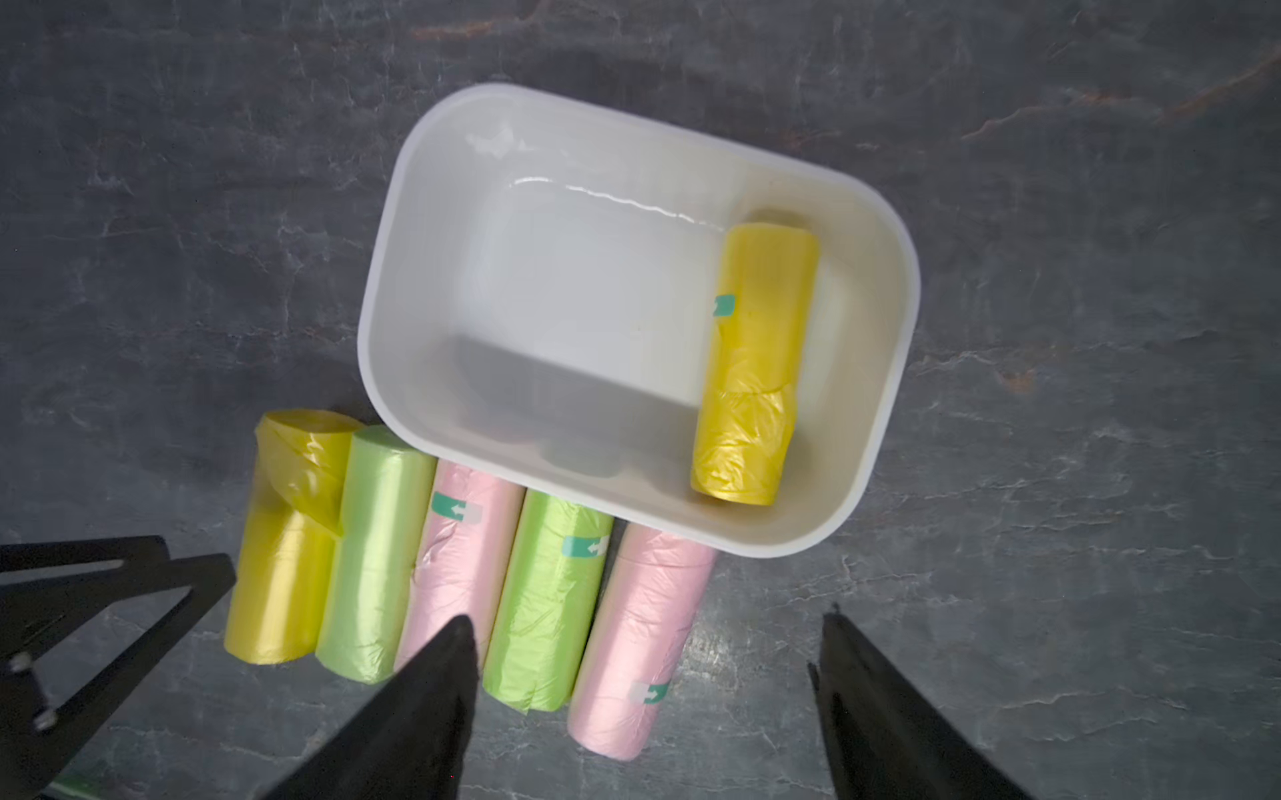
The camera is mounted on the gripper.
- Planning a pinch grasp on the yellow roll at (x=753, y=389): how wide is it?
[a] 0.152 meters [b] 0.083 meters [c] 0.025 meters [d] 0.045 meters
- [d]
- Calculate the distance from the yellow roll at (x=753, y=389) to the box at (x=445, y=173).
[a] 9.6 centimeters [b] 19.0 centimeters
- [b]
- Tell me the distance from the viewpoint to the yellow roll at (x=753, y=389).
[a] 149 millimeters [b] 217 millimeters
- [b]
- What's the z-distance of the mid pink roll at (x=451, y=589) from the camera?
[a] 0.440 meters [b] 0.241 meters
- [b]
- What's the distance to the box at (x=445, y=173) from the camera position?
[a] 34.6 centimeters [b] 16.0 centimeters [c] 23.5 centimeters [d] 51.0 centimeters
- [c]
